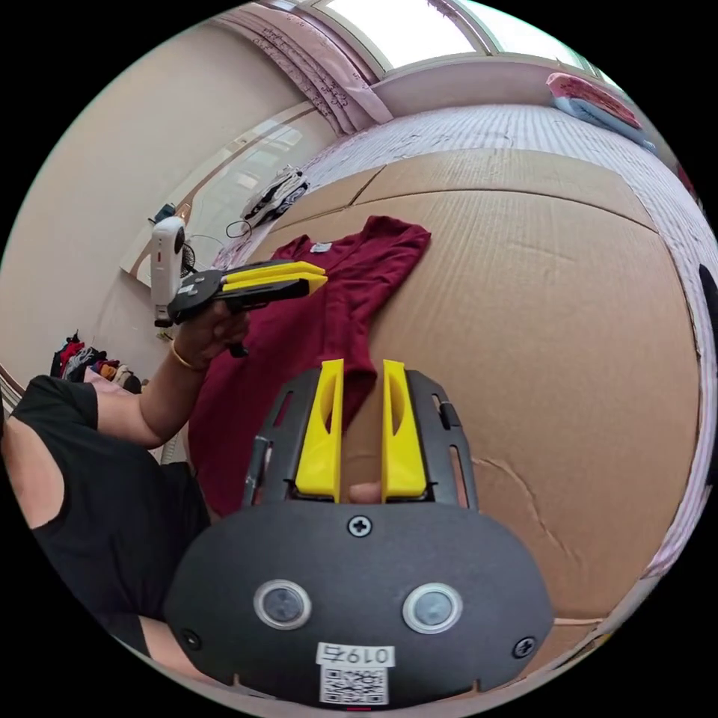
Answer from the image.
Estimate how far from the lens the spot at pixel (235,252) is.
135.0 centimetres.
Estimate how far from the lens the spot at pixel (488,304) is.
25.5 centimetres.
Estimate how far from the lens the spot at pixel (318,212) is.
75.3 centimetres.
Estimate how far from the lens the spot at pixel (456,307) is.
28.0 centimetres.
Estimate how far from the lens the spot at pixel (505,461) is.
17.9 centimetres.
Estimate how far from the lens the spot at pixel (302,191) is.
121.6 centimetres.
